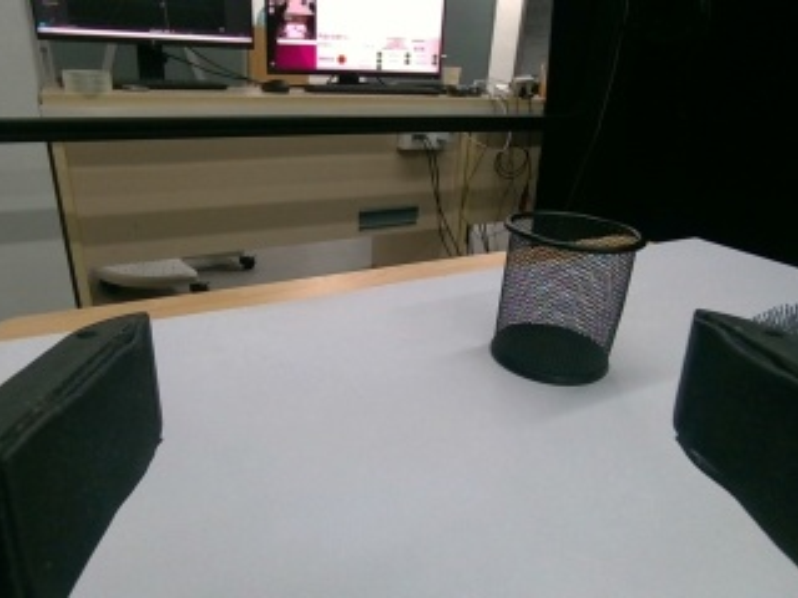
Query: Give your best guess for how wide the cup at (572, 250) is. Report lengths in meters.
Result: around 0.078m
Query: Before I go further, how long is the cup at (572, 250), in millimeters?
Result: around 124mm
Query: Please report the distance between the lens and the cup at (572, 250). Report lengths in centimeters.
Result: around 32.4cm
